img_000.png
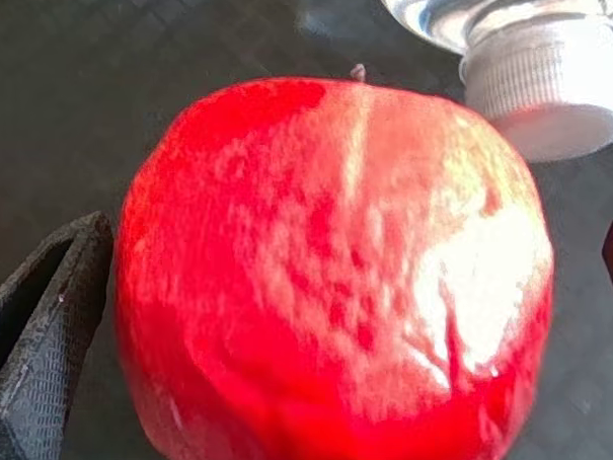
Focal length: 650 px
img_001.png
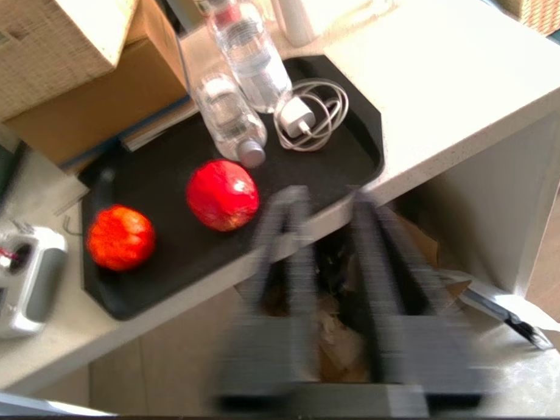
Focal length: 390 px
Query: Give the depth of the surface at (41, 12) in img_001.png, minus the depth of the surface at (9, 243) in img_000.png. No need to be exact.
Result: 32 cm
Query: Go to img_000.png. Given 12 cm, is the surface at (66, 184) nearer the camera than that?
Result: No
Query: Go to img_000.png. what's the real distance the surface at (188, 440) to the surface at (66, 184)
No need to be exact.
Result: 10 cm
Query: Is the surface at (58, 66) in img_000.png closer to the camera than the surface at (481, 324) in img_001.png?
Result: Yes
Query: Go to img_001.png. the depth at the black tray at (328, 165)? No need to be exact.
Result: 49 cm
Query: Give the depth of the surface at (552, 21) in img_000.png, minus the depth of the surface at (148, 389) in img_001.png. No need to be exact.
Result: -127 cm
